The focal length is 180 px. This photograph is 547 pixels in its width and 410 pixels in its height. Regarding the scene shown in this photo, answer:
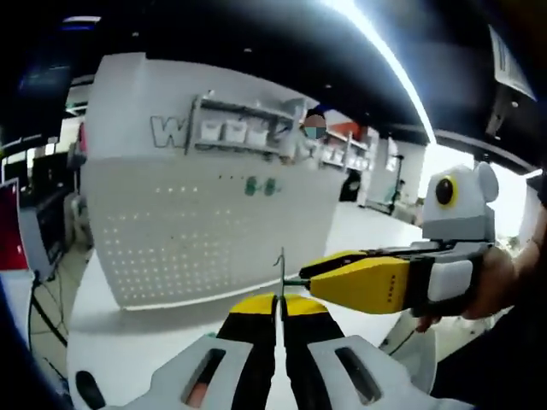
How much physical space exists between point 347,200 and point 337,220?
99.6 cm

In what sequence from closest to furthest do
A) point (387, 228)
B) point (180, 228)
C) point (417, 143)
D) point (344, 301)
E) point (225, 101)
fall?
point (344, 301) → point (180, 228) → point (387, 228) → point (225, 101) → point (417, 143)

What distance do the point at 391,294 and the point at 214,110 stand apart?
290.5cm

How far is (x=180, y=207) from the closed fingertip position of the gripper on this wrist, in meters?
0.287

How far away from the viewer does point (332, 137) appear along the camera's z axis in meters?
3.535

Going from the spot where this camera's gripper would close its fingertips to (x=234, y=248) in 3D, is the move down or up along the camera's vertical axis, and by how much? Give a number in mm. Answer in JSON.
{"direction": "down", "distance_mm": 49}

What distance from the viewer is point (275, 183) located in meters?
0.449

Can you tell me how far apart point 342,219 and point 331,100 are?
307.7cm

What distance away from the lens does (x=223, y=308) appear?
42.3 cm

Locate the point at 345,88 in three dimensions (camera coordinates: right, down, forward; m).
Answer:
(1.317, -2.284, 2.707)

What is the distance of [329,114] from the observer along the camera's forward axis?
3644mm

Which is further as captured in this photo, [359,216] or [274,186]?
[359,216]

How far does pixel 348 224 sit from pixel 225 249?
109.6 cm

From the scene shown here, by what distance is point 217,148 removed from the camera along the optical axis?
105.28 inches

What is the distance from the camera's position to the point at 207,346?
0.172 ft

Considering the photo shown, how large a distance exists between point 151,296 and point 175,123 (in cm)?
262.0

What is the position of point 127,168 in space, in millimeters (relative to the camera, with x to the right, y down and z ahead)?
(-273, -74, 246)

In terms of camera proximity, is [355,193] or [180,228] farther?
[355,193]

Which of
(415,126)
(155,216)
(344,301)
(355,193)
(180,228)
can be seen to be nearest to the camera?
(344,301)

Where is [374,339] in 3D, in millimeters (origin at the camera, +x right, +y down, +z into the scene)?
(266, 351, 341)

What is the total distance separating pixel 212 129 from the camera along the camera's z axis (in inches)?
77.94

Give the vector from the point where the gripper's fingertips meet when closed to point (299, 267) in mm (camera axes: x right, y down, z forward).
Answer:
(86, 159, 498)

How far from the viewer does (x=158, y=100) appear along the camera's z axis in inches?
73.76

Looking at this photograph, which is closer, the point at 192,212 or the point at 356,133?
the point at 192,212

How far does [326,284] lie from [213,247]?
37.1cm

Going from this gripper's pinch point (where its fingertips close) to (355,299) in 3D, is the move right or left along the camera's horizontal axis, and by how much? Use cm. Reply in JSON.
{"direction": "right", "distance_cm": 4.1}

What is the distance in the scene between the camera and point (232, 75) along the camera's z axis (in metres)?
2.335
